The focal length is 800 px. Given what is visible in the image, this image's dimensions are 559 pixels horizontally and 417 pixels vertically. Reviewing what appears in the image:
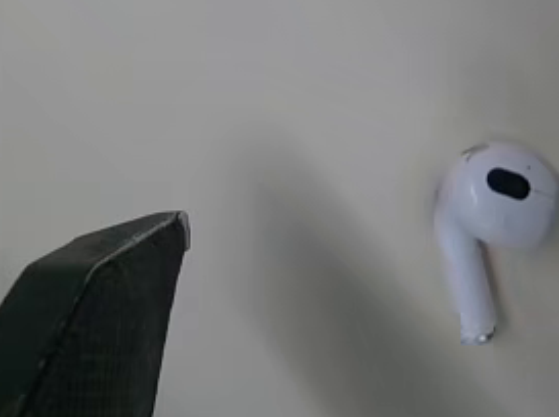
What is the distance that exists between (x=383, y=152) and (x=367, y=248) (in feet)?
0.053

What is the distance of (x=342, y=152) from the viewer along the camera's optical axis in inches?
4.88

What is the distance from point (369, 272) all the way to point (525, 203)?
0.091 ft

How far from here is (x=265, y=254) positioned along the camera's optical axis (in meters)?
0.133

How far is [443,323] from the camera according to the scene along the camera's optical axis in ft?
0.420

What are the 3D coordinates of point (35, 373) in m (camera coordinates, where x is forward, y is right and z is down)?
(0.066, -0.019, 0.013)

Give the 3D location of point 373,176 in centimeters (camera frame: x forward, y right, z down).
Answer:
(12.4, 1.5, -0.5)

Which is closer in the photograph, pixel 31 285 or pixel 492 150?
pixel 31 285

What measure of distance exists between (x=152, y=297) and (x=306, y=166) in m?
0.040

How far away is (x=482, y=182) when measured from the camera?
118 millimetres

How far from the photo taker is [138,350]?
8.9 centimetres

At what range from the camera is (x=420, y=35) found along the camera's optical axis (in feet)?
0.379

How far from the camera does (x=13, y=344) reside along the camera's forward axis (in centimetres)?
6.9

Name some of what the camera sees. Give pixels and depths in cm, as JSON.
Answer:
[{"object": "earbud", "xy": [488, 213], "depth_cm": 11.9}]

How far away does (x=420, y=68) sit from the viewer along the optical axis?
11.7cm

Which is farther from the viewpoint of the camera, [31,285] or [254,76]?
[254,76]
